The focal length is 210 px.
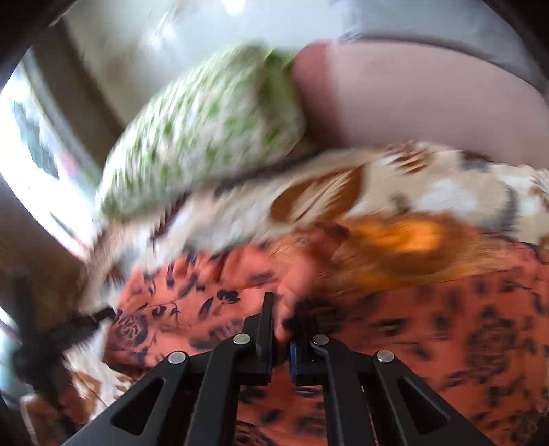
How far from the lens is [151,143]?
307 millimetres

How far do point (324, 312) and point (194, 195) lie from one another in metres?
0.312

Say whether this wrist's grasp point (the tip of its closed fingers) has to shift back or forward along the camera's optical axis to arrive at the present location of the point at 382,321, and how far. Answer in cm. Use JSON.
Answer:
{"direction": "forward", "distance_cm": 2.3}

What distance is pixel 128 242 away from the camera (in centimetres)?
37.8

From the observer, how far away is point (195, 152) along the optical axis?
0.992 ft

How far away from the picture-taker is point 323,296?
0.188 m

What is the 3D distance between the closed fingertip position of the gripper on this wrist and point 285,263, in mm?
83

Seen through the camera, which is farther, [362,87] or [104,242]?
[104,242]

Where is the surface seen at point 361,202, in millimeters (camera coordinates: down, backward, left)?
(-51, -259, -110)

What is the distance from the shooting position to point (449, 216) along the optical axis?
0.191 meters

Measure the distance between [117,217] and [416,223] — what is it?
1.981ft

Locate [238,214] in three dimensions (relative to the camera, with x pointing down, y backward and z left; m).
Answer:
(-0.040, -0.309, 0.059)

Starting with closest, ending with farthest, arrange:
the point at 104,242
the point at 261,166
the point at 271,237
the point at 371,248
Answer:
the point at 371,248 < the point at 271,237 < the point at 261,166 < the point at 104,242

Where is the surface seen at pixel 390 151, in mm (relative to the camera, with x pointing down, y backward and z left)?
(-156, -304, -195)

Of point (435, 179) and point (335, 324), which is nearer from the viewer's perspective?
point (335, 324)

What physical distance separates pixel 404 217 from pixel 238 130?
25.6 centimetres

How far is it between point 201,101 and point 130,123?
2.609 feet

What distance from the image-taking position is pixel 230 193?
33.7cm

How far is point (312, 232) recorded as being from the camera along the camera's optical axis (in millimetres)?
241

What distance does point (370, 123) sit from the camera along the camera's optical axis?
1.033 ft

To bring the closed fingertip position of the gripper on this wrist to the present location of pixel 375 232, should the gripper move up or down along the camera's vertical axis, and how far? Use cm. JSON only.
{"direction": "up", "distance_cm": 4.5}

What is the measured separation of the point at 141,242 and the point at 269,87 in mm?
390

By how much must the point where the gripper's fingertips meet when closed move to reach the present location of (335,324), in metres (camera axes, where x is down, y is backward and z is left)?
(0.035, -0.037, -0.048)

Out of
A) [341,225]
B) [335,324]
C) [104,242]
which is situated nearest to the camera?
[335,324]

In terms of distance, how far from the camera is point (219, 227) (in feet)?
0.999

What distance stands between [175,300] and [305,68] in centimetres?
46.8

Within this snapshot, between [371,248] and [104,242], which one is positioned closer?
[371,248]
